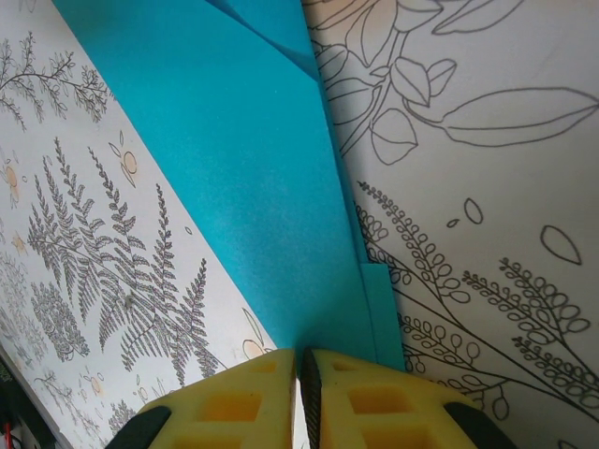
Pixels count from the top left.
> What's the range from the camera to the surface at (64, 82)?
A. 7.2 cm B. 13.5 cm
B
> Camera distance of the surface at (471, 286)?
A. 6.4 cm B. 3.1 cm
A
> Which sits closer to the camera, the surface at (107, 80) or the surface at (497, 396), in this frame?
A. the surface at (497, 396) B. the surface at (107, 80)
A
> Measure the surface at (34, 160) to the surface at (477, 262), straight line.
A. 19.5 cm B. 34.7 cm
A
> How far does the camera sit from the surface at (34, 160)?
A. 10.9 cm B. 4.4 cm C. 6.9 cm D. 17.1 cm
D
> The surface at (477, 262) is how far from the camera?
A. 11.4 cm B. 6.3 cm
B
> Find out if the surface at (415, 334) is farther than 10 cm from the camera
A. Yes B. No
B
